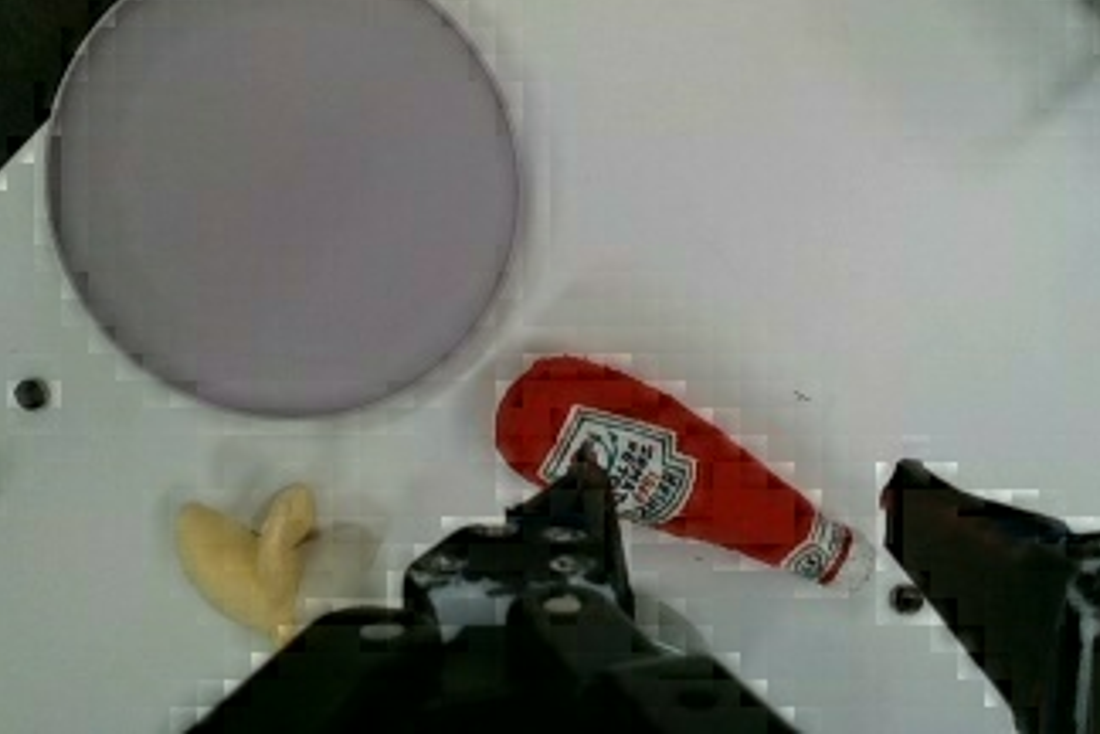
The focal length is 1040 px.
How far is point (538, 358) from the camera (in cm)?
55.1
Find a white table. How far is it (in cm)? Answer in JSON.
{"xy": [870, 175], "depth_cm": 55.8}
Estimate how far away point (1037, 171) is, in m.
0.56
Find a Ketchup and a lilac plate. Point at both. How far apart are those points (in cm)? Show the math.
Ketchup: at (673, 474), depth ~ 52.4 cm
Lilac plate: at (283, 175), depth ~ 54.2 cm
Gap across the image ~ 25.2 cm
Depth gap = 54.2 - 52.4 = 1.8 cm
Straight-line distance = sqrt(gap across the image**2 + depth gap**2) = sqrt(25.2**2 + 1.8**2) = 25.3 cm
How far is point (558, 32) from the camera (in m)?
0.56
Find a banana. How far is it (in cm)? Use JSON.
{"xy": [249, 548], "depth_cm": 53.8}
